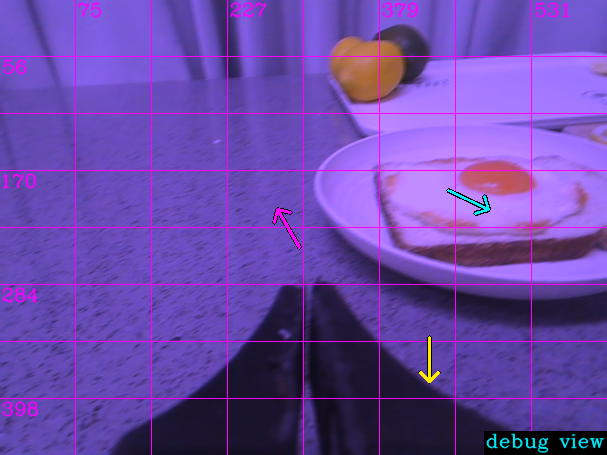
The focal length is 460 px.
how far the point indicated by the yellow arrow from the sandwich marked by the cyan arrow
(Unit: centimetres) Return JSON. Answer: {"result_cm": 10.6}
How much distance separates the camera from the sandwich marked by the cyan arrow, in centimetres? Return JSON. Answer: {"result_cm": 24.6}
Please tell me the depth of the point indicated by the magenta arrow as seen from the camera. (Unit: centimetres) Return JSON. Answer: {"result_cm": 31.0}
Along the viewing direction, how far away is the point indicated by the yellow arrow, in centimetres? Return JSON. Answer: {"result_cm": 17.9}
